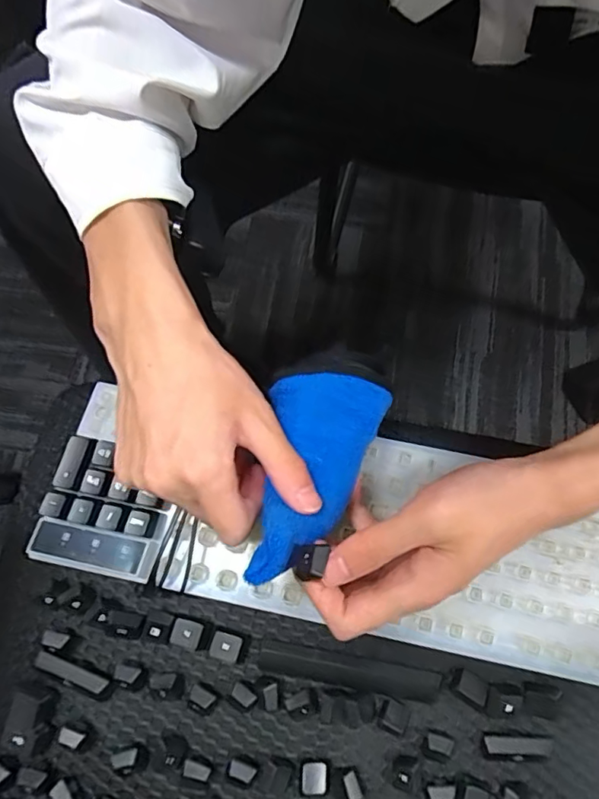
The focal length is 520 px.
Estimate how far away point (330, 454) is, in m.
0.291
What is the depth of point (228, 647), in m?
0.324
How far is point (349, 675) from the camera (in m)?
0.321
